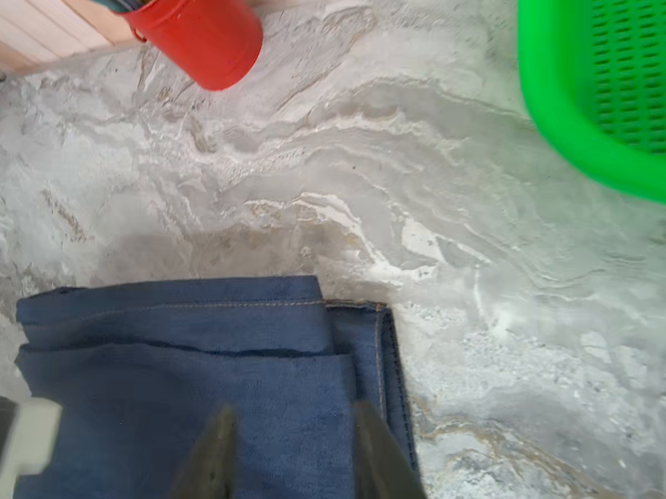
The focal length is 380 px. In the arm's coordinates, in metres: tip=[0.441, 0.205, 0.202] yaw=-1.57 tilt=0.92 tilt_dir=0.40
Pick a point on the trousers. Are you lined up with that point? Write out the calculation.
Trousers: at (184, 373)
Where the gripper would land if it went straight down: (415, 380)
Gap right in the image ≈ -0.153 m
Gap up in the image ≈ 0.005 m
Image right, in the arm's axes = (cos(yaw), sin(yaw)) = (cos(-1.57), sin(-1.57)) = (0.001, -1.000)
Image up, in the arm's axes = (-sin(yaw), cos(yaw)) = (1.000, 0.001)
Move = gap right * image right + gap up * image up = -0.153 * (0.001, -1.000) + 0.005 * (1.000, 0.001) = (0.005, 0.153) m
Goal = tip + move = (0.441, 0.205) + (0.005, 0.153) = (0.446, 0.358) m
Length of the move = sqrt(0.005^2 + 0.153^2) = 0.153 m
Lined up (within 0.02 m)? 0.153 >= 0.02, so no
